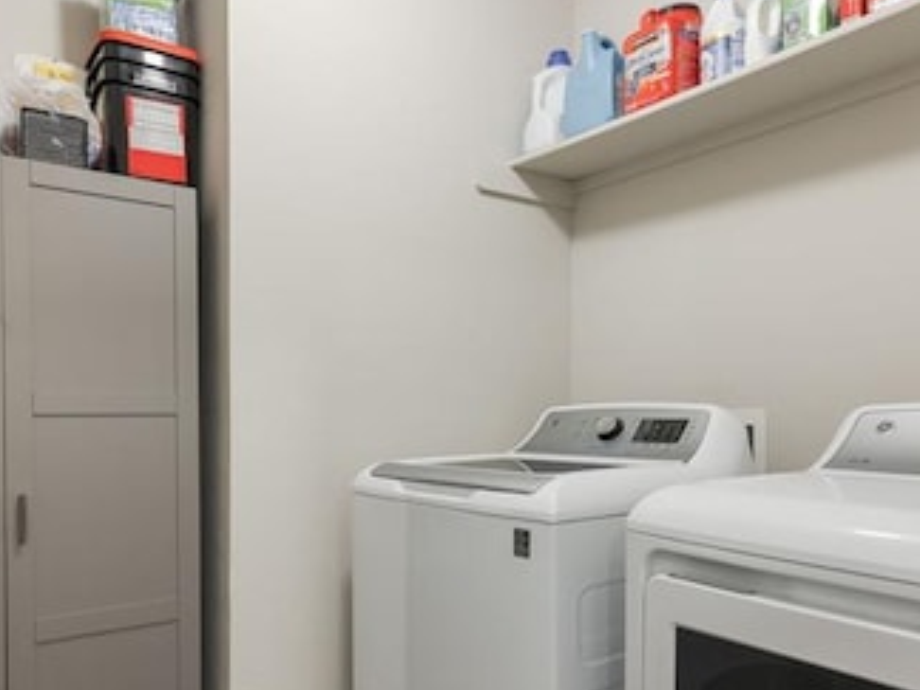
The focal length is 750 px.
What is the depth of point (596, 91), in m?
2.090
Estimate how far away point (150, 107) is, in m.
1.822
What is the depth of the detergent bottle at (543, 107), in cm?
222.5
